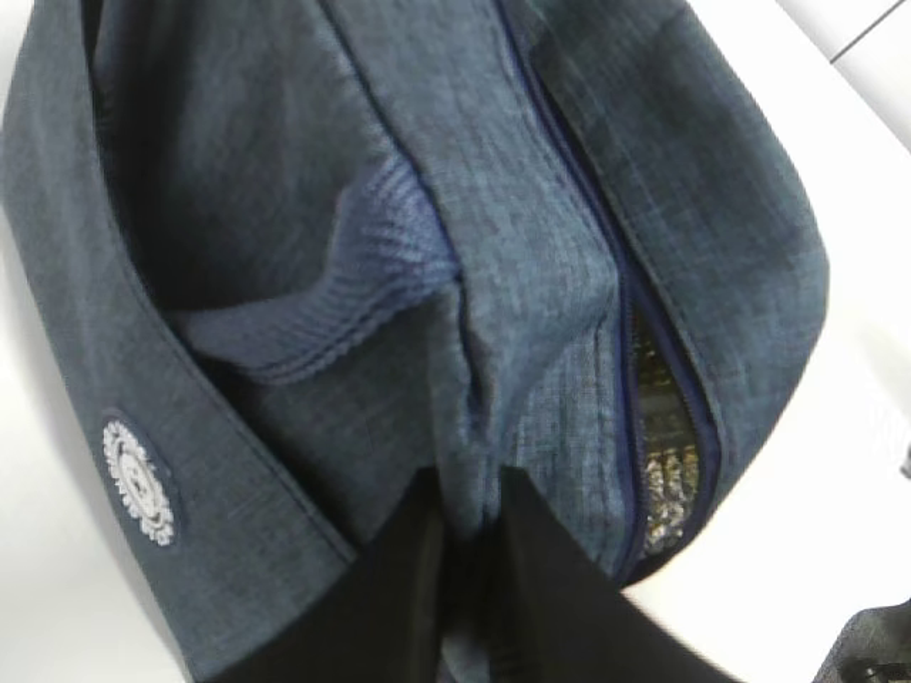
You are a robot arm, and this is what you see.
<question>After exchanging the two side halves of this picture, would the right half contain the white round logo?
A) no
B) yes</question>
<answer>B</answer>
<question>If only the right half of the picture were blacked out, would the white round logo be mostly blacked out too?
A) no
B) yes</question>
<answer>A</answer>
